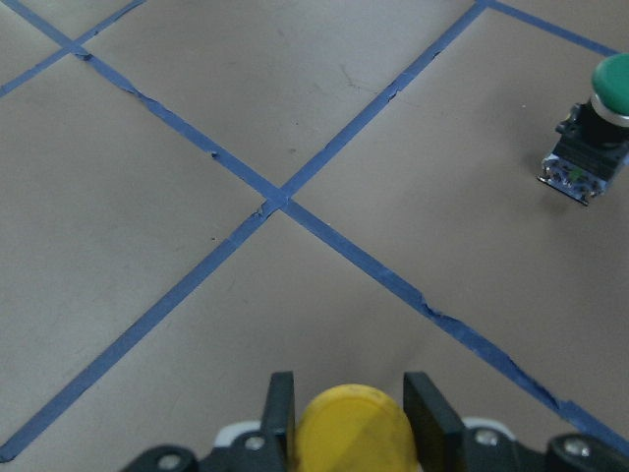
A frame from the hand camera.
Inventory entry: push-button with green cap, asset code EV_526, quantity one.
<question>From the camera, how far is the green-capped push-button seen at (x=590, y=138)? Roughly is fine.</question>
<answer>0.24 metres</answer>
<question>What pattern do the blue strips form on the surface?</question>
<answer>A grid of crossing lines</answer>
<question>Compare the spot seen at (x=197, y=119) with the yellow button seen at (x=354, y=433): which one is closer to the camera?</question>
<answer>The yellow button</answer>
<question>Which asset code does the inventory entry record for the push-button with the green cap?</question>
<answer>The recorded asset code is EV_526.</answer>
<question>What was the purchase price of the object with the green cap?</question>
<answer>The photo cannot show its price</answer>
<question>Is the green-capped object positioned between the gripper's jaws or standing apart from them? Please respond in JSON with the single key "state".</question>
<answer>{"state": "standing apart"}</answer>
